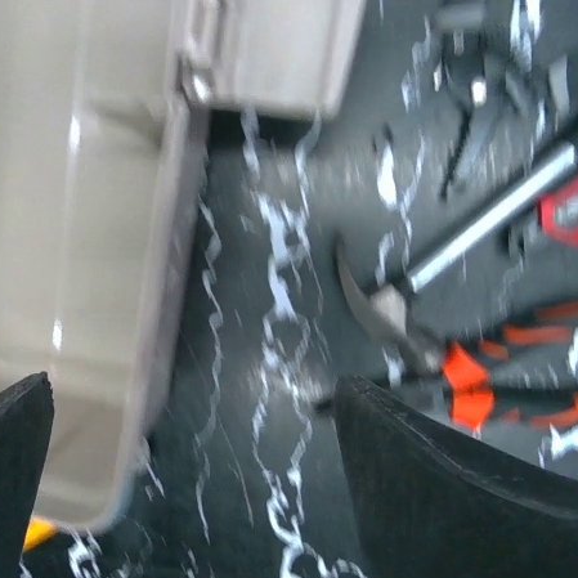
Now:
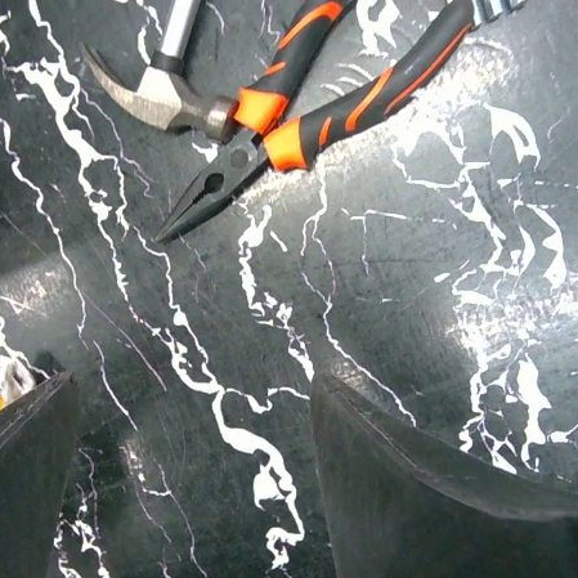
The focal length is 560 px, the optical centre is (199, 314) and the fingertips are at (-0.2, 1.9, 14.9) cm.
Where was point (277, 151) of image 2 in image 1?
[462, 411]
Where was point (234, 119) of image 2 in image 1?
[442, 368]
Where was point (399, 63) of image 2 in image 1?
out of view
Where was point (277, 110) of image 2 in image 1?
[477, 378]
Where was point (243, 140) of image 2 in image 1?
[436, 384]
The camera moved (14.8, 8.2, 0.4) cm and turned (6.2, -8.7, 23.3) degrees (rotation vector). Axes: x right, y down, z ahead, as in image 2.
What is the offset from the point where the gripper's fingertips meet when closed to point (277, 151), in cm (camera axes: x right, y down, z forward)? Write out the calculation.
Same point in image 1: (462, 411)
Lens distortion: small
With the camera's turn undone = (462, 411) rotated by (-6.2, 8.7, -23.3) degrees = (610, 341)
Shift in x = 610 - 277 = 333 px
Pixels from centre = 610 - 199 = 411 px
Depth = (focal length · move right - pixels from centre · move ahead) / shift = (560 · 14.8 - 411 · 0.4) / 333 = (8288 - 164.4) / 333 = 8123.6 / 333 = 24.4 cm
Right of the camera = (x - centre x) · depth / focal length = (277 - 199) · 24.4 / 560 = 3.4 cm
Down from the camera = (y - centre y) · depth / focal length = (151 - 314) · 24.4 / 560 = -7.1 cm
From the fingertips = (right, down, depth) - fingertips = (3.4, -7.1, 24.4) - (-0.2, 1.9, 14.9) = (3.6, -9.0, 9.5) cm
Would closing now pinch that exact spot? no
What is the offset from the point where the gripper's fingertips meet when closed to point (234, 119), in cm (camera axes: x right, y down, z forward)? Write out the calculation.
Same point in image 1: (442, 368)
Lens distortion: small
With the camera's turn undone = (442, 368) rotated by (-6.2, 8.7, -23.3) degrees = (566, 307)
Shift in x = 566 - 234 = 332 px
Pixels from centre = 566 - 199 = 367 px
Depth = (focal length · move right - pixels from centre · move ahead) / shift = (560 · 14.8 - 367 · 0.4) / 332 = (8288 - 146.8) / 332 = 8141.2 / 332 = 24.5 cm
Right of the camera = (x - centre x) · depth / focal length = (234 - 199) · 24.5 / 560 = 1.5 cm
Down from the camera = (y - centre y) · depth / focal length = (119 - 314) · 24.5 / 560 = -8.5 cm
From the fingertips = (right, down, depth) - fingertips = (1.5, -8.5, 24.5) - (-0.2, 1.9, 14.9) = (1.7, -10.4, 9.6) cm
Would closing now pinch that exact spot? no
